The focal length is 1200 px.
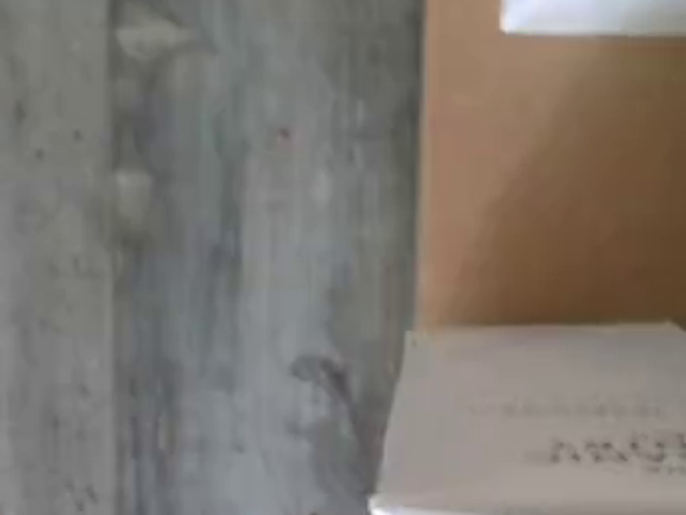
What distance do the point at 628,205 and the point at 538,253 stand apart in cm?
2.6

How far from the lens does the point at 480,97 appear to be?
1.013 feet

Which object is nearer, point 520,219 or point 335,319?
point 520,219

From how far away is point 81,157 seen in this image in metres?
0.378

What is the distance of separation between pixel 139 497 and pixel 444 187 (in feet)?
0.497

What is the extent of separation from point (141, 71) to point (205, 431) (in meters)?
0.115

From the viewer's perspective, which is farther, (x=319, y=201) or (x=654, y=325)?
(x=319, y=201)

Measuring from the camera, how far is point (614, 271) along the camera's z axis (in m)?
0.311

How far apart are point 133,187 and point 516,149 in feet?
0.427

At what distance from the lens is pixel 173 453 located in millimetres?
385

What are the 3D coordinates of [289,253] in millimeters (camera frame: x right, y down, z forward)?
(-17, -1, 382)

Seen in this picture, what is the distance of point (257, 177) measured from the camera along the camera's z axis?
14.95 inches

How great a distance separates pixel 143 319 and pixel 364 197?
0.080m

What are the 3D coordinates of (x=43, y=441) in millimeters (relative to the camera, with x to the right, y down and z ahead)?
(-95, 58, 384)

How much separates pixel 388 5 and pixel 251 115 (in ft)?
0.179

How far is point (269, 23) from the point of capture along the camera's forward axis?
376 mm

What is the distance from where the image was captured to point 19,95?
37.5cm

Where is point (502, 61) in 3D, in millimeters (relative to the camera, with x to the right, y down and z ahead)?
(41, -50, 308)

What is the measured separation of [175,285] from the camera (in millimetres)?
381

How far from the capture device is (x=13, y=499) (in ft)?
1.262

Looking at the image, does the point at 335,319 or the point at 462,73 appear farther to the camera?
the point at 335,319
